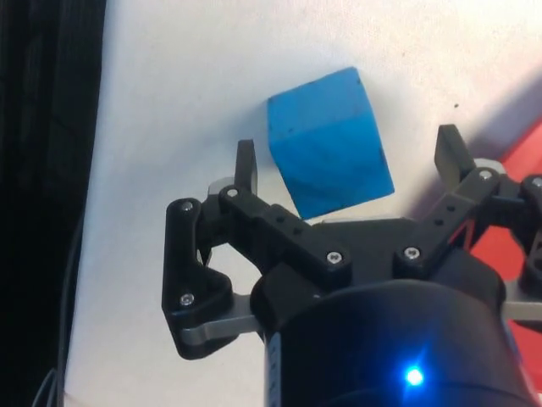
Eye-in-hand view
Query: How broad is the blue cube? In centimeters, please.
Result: 4.9 centimeters
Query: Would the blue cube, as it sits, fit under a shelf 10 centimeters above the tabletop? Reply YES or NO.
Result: YES
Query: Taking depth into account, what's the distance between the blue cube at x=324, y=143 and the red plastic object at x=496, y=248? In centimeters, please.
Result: 17.1 centimeters
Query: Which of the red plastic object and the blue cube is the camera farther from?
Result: the red plastic object
